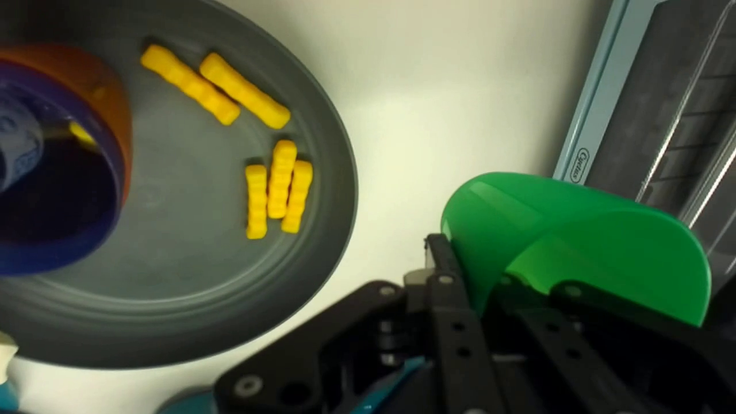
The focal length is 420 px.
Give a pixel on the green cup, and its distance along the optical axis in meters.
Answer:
[575,236], 0.176 meters

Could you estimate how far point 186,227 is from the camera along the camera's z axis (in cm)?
28.4

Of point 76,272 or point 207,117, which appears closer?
point 207,117

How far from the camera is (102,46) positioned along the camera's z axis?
21.0 cm

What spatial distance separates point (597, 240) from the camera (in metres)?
0.166

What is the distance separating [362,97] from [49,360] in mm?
261

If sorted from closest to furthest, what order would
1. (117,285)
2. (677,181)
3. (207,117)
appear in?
1. (207,117)
2. (677,181)
3. (117,285)

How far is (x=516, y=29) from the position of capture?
0.908ft

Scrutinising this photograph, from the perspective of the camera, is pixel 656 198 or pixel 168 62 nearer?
pixel 168 62

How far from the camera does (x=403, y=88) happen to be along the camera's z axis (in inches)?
10.97

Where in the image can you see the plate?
(190, 267)

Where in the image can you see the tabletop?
(413, 115)

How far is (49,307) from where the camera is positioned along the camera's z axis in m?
0.273

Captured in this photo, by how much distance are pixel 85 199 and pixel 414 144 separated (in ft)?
0.668

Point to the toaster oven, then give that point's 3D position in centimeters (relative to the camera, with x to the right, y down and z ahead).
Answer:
[661, 97], at (16.8, -6.4, 24.4)

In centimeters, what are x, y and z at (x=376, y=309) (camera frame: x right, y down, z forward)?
(0.2, 2.7, 11.2)

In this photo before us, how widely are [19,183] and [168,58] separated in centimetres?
9.3

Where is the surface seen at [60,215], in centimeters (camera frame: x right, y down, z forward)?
(-12.0, 0.3, 16.4)

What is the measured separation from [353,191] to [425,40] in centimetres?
10.5

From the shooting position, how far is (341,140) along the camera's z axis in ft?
0.825

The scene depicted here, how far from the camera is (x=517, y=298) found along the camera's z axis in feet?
0.386
